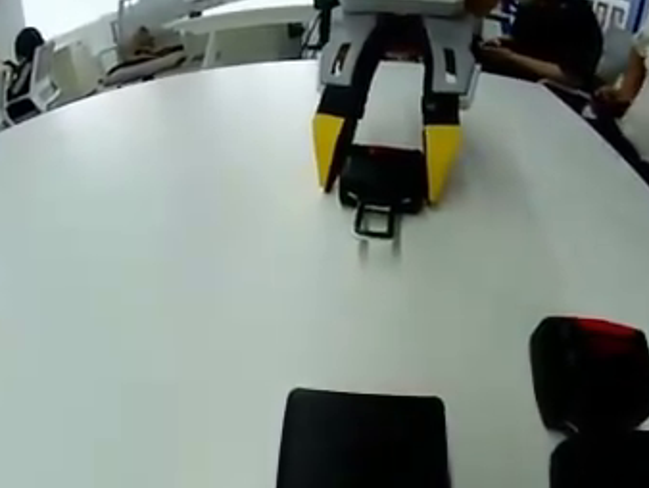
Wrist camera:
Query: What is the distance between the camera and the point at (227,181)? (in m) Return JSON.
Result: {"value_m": 0.281}
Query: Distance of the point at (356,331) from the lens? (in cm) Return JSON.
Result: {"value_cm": 17.2}
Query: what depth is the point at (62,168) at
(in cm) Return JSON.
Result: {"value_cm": 35.6}
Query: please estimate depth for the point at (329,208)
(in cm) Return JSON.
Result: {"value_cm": 24.7}
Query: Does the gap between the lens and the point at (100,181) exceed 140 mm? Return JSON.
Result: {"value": true}
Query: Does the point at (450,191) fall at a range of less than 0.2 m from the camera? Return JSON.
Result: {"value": false}
